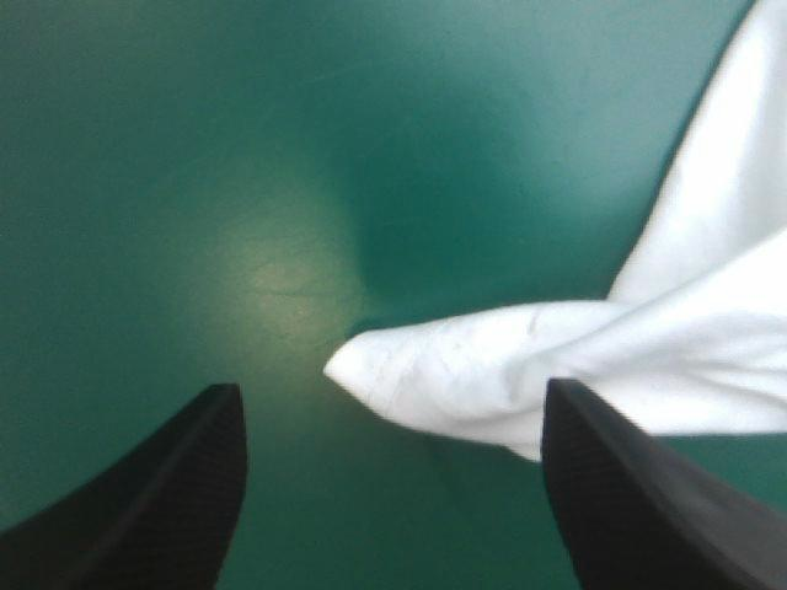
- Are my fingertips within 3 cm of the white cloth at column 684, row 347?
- No
